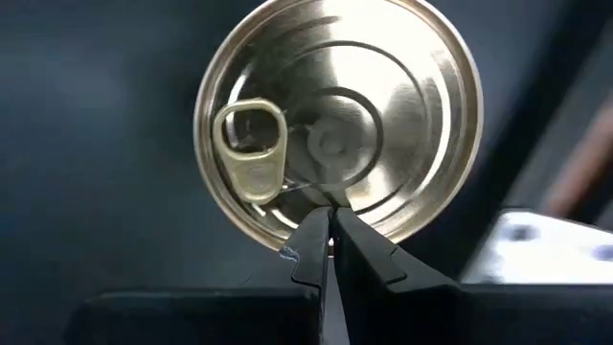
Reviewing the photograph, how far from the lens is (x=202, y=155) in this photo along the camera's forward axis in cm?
11.3

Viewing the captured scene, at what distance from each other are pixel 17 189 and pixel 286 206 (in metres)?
0.124

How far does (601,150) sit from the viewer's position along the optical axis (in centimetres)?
13.9

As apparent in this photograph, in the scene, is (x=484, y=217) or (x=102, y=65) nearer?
(x=102, y=65)

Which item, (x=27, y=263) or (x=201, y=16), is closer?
(x=201, y=16)

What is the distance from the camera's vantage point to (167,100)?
12.7cm

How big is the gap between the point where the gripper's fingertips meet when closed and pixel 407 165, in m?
0.037

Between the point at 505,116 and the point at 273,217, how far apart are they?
108 mm

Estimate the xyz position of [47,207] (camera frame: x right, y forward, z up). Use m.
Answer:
(-0.120, 0.143, -0.017)

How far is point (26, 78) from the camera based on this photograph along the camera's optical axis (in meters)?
0.121

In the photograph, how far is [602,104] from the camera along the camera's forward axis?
13.1 cm

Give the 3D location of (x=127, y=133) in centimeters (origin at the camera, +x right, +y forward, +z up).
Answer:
(-7.6, 13.2, 1.6)

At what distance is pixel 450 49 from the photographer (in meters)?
0.110

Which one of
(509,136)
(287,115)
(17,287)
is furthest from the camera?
(17,287)

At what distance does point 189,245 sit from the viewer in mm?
154

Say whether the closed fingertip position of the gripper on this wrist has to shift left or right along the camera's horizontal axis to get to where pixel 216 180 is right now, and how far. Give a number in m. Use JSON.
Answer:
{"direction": "left", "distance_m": 0.043}

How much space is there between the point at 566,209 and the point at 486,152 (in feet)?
0.171

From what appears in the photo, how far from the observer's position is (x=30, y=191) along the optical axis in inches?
5.48

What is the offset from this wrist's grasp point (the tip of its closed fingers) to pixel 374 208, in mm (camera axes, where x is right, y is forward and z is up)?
(17, 13, 4)

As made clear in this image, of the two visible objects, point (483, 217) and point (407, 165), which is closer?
point (407, 165)

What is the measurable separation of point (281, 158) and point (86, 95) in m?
0.085

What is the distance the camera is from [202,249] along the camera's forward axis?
6.06 inches

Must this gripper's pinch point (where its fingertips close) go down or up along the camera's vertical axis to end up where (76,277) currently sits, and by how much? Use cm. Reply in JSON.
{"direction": "down", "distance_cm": 3.6}

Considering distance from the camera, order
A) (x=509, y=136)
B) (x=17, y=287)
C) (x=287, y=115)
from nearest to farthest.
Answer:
(x=287, y=115) < (x=509, y=136) < (x=17, y=287)

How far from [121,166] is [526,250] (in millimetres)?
191

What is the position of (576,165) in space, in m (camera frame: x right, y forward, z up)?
(0.124, 0.141, 0.002)
